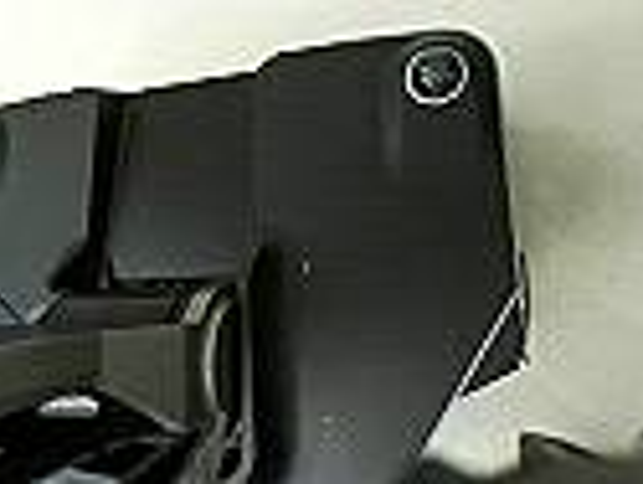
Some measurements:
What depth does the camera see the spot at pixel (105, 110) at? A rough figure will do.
approximately 52 centimetres

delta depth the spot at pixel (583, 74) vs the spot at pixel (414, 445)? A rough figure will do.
approximately 26 centimetres

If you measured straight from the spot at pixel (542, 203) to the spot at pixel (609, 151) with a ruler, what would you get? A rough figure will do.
approximately 10 centimetres

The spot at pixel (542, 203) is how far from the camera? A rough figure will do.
approximately 64 centimetres

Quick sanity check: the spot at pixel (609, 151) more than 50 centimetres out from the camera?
yes

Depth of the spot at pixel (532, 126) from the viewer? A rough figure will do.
approximately 65 centimetres

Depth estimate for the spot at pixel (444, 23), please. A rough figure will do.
approximately 68 centimetres

